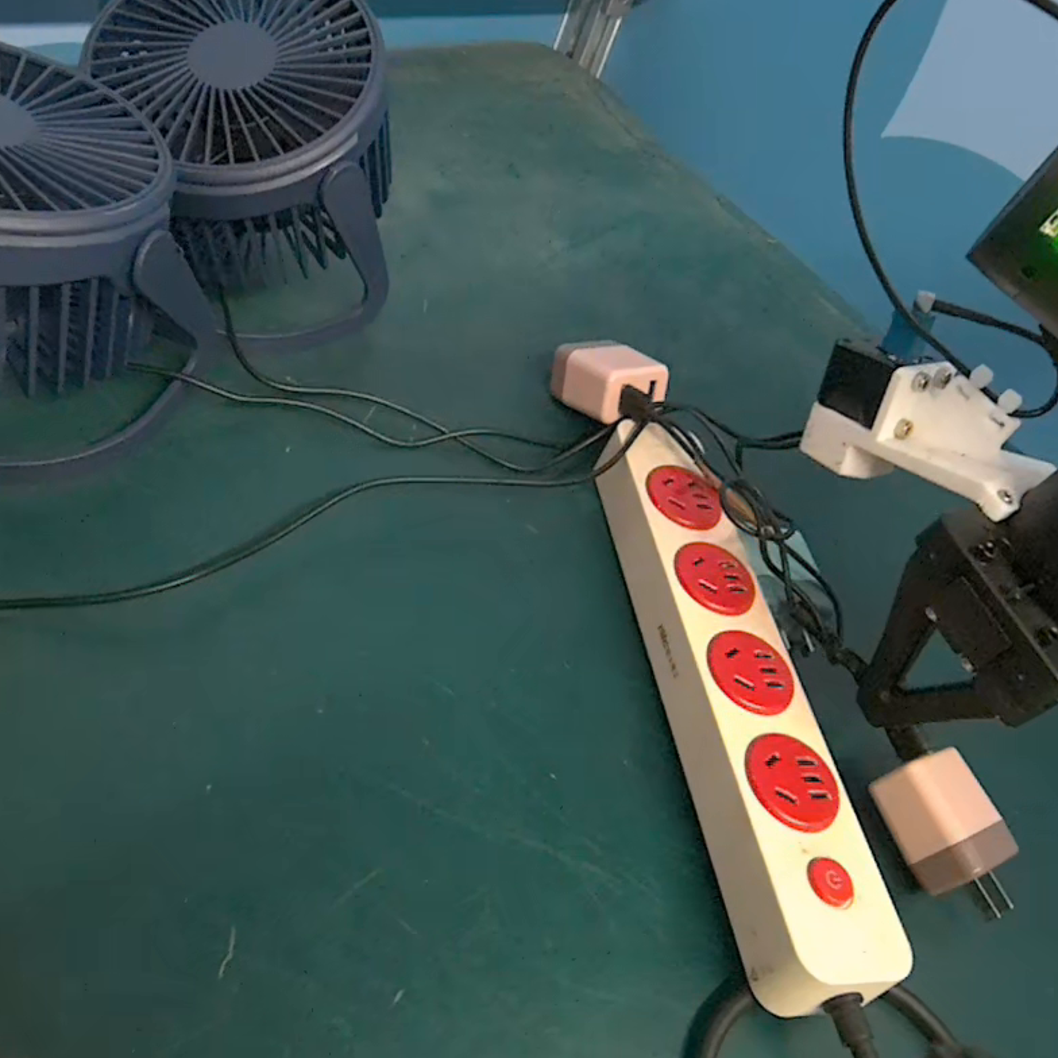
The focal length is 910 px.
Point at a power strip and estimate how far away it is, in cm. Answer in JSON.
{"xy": [809, 904], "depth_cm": 29.3}
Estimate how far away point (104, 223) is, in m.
0.28
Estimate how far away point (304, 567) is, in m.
0.34
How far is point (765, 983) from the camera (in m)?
0.29
